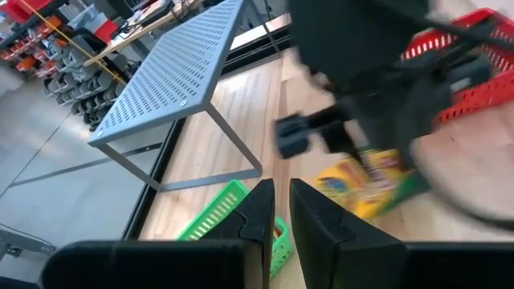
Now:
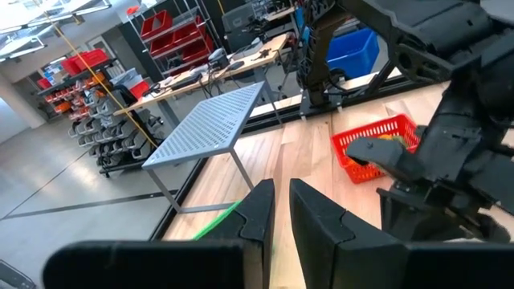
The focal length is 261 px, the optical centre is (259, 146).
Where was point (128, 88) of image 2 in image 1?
[92, 31]
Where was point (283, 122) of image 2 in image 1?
[281, 49]
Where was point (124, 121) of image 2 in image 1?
[100, 72]
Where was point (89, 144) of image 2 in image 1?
[69, 102]
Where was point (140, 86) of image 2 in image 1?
[106, 27]
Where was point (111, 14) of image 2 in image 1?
out of view
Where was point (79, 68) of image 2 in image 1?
[27, 13]
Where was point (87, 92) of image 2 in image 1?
[45, 42]
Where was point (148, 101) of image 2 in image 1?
[119, 44]
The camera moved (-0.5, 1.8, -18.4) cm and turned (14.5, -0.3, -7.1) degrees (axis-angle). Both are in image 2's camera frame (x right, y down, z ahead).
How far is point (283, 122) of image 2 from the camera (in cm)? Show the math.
Same point in image 1: (281, 49)
Lens distortion: small
With the camera's turn undone = (281, 49) rotated by (-14.5, 0.3, 7.1) degrees = (288, 122)
Parallax in x = 288 - 283 = 5 px, too small to triangulate
Depth ≈ 81.4 cm
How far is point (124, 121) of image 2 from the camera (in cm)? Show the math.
Same point in image 1: (100, 72)
Lens distortion: small
With the camera's turn undone = (100, 72) rotated by (-14.5, 0.3, 7.1) degrees = (115, 122)
Parallax in x = 115 - 124 = -9 px, too small to triangulate
Depth ≈ 280.2 cm
